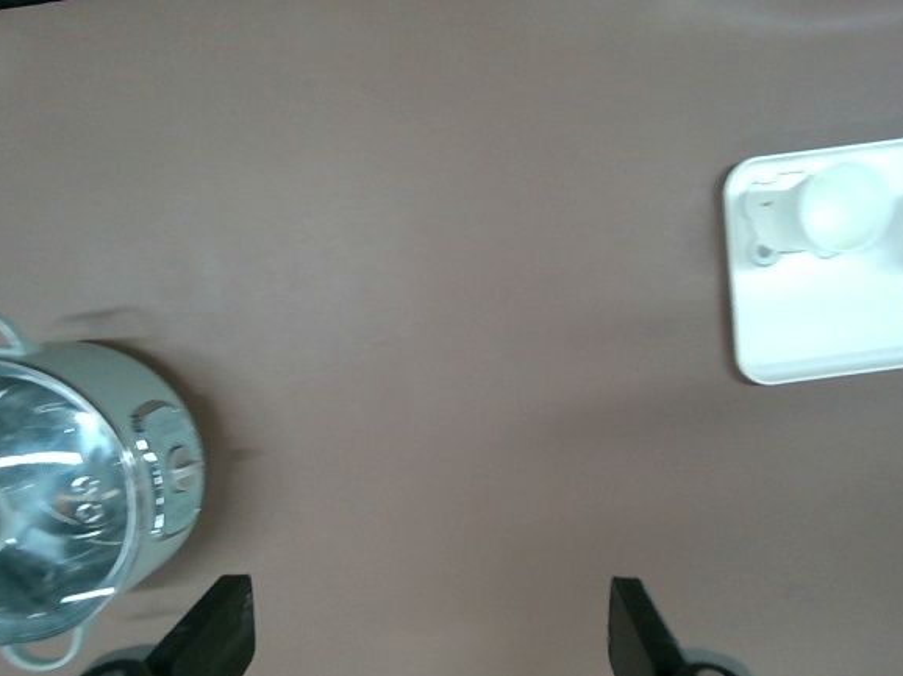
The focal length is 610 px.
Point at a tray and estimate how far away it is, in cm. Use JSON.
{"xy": [839, 336], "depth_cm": 60.1}
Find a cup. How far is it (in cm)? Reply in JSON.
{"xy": [839, 208], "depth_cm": 51.5}
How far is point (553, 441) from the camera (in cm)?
61.8
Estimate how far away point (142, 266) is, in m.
0.596
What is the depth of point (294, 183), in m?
0.586
